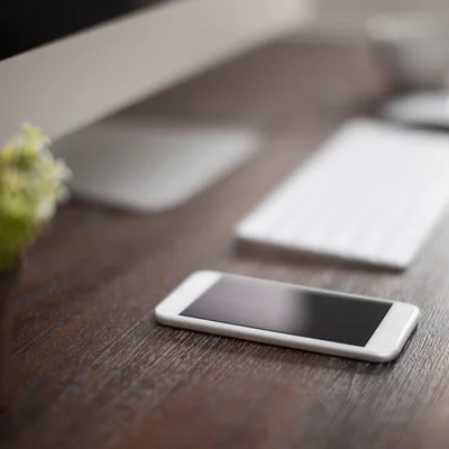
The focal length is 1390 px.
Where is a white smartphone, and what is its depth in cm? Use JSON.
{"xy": [290, 317], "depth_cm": 82.5}
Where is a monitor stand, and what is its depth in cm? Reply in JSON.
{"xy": [152, 161], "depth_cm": 107.6}
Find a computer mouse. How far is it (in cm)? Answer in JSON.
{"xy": [448, 113], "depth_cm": 116.5}
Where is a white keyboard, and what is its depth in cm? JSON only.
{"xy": [367, 195], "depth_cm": 100.8}
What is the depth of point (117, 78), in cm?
99.2
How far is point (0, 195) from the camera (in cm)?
67.9
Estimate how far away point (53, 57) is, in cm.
91.4
